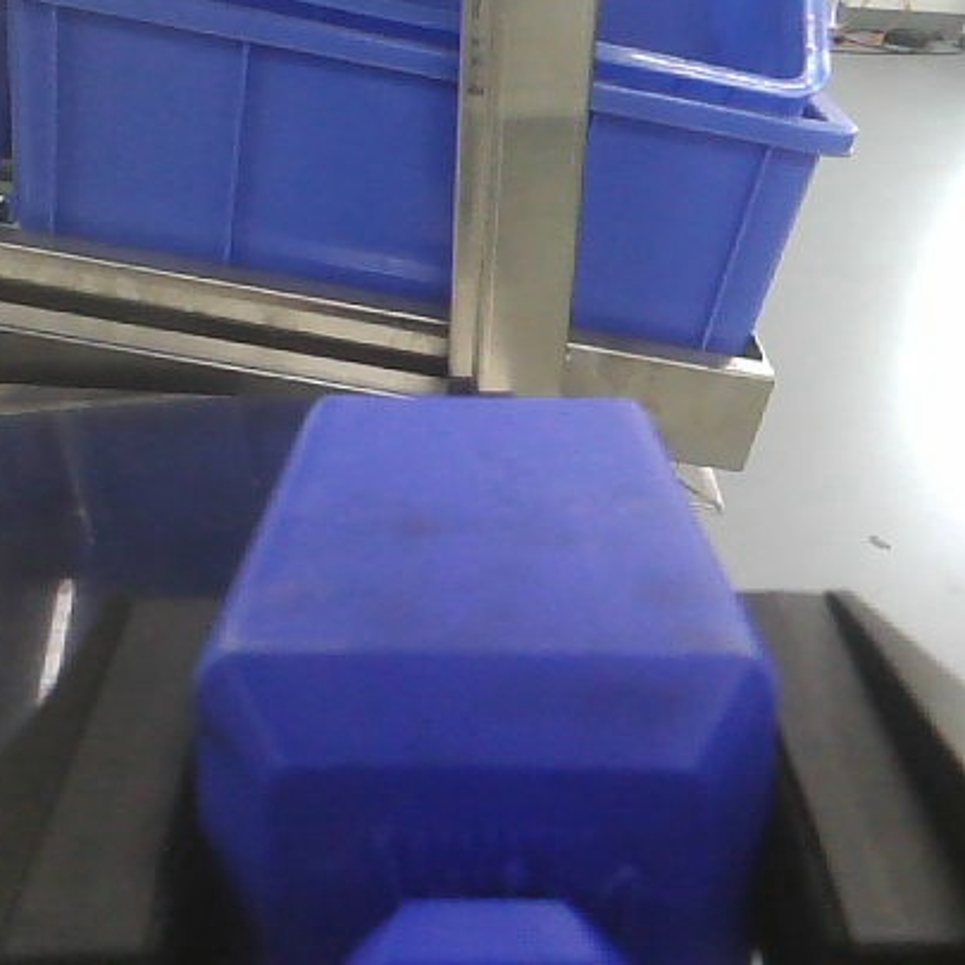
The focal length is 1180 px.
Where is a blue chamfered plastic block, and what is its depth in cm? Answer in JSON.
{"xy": [487, 680], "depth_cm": 7.8}
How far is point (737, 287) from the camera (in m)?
0.700
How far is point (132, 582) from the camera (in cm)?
48.5
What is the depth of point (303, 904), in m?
0.080
